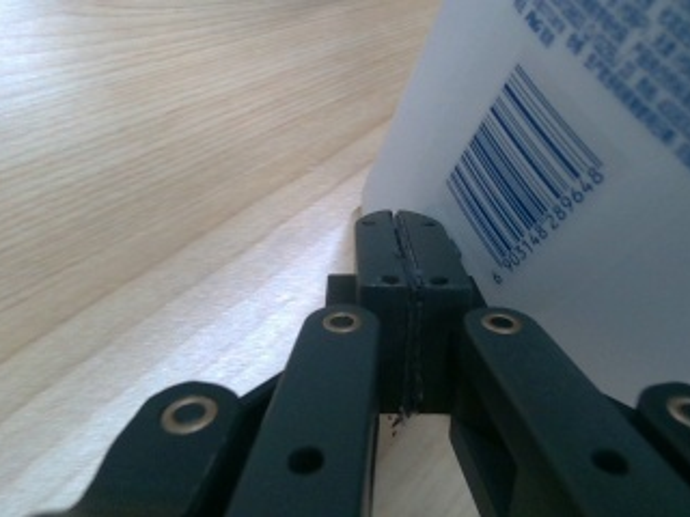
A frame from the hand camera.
Operator: At what distance from the camera does the bottle at pixel <643, 216> appear?
Robot: The image puts the bottle at pixel <643, 216> at a depth of 7.3 centimeters.
Operator: I'd like the distance from the camera to point <266, 199>.
Robot: The image puts point <266, 199> at a depth of 14.4 centimeters.
Operator: Is point <93, 434> farther from the camera than point <268, 210>, or is it the other way around?
Robot: In terms of distance to the camera, between point <93, 434> and point <268, 210> the larger belongs to point <268, 210>.
